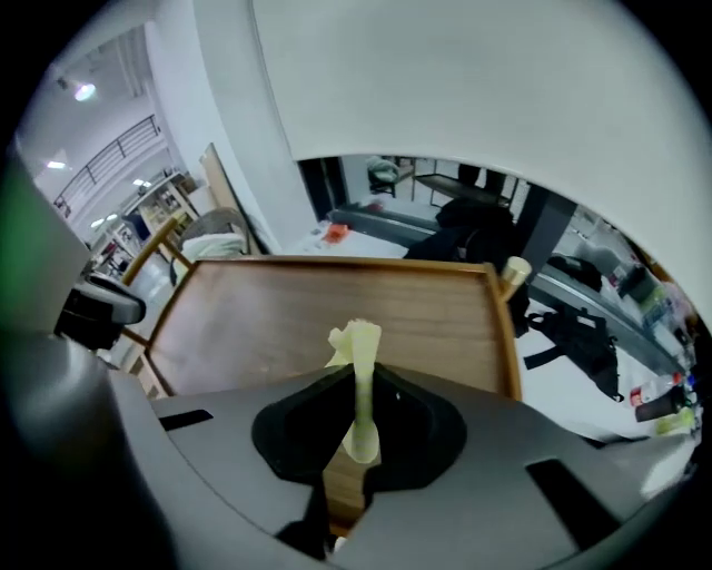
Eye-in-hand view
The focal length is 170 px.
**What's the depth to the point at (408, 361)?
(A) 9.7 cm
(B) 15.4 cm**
B

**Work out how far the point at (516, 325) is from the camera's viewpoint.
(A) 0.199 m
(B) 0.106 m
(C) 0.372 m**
C

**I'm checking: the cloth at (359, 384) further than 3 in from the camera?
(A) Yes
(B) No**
A

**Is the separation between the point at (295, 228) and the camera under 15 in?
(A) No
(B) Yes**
A

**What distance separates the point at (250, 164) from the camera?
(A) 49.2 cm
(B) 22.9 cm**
A

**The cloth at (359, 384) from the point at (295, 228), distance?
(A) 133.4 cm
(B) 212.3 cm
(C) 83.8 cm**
C

